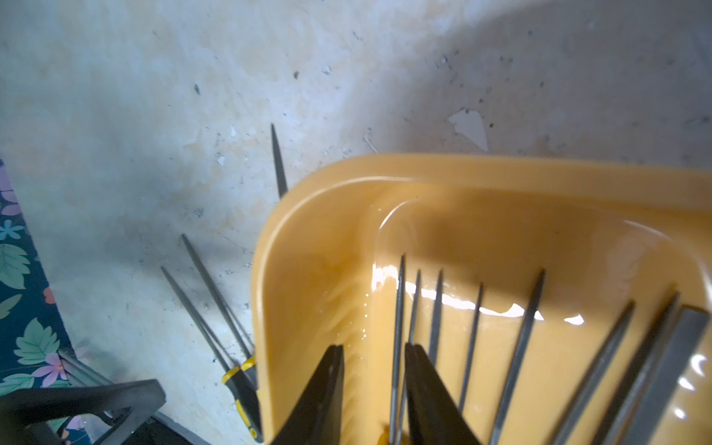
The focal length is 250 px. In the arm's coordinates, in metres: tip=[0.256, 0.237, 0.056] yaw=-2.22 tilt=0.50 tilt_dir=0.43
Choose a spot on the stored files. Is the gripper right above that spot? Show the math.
Stored files: at (521, 347)
Where the gripper would land: (402, 301)
Gap right in the image ≈ 0.055 m
Gap up in the image ≈ -0.010 m
Image right, in the arm's axes = (cos(yaw), sin(yaw)) = (cos(-2.22), sin(-2.22)) = (-0.605, -0.797)
Image up, in the arm's axes = (-sin(yaw), cos(yaw)) = (0.797, -0.605)
Move = gap right · image right + gap up · image up = 0.055 · (-0.605, -0.797) + (-0.010) · (0.797, -0.605) = (-0.041, -0.038) m
New position = tip + move = (0.256, 0.237) + (-0.041, -0.038) = (0.215, 0.199) m
Distance to move = √((-0.041)² + (-0.038)²) = 0.056 m
Lined up (within 0.02 m)? 0.056 ≥ 0.02, so no
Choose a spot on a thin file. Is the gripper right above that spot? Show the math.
Thin file: at (398, 308)
Where the gripper would land: (402, 301)
Gap right in the image ≈ -0.003 m
Gap up in the image ≈ -0.005 m
Image right, in the arm's axes = (cos(yaw), sin(yaw)) = (cos(-2.22), sin(-2.22)) = (-0.605, -0.797)
Image up, in the arm's axes = (-sin(yaw), cos(yaw)) = (0.797, -0.605)
Move = gap right · image right + gap up · image up = -0.003 · (-0.605, -0.797) + (-0.005) · (0.797, -0.605) = (-0.002, 0.005) m
New position = tip + move = (0.256, 0.237) + (-0.002, 0.005) = (0.254, 0.242) m
Distance to move = √((-0.002)² + 0.005²) = 0.005 m
Lined up (within 0.02 m)? 0.005 < 0.02, so yes
